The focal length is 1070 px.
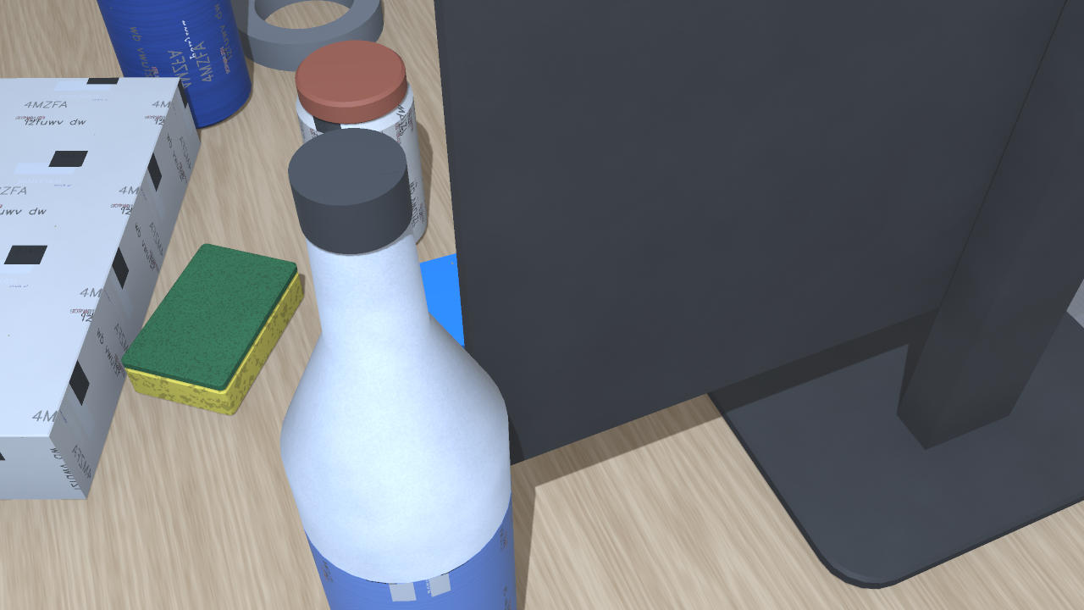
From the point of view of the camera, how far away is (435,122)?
2.496ft

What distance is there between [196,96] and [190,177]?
0.057 m

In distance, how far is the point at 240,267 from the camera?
62.6 cm

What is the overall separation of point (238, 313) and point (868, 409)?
35.1 centimetres

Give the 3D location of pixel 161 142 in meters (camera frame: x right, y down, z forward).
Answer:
(-0.236, -0.101, 0.667)

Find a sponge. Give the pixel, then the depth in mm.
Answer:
(214, 329), 595 mm

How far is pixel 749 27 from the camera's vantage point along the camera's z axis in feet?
1.101

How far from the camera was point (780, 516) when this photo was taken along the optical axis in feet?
1.799

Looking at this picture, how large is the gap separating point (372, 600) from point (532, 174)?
0.517 feet

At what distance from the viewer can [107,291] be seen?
0.583 metres

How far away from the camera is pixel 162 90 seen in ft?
2.271

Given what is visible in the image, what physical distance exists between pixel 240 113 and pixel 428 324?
0.508 metres

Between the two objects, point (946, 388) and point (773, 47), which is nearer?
point (773, 47)

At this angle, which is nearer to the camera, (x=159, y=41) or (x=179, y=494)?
(x=179, y=494)

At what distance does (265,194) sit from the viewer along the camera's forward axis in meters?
0.711

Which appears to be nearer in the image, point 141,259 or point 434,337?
point 434,337

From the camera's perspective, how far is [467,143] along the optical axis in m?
0.321

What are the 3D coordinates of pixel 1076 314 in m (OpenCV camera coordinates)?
(0.455, 0.008, 0.914)
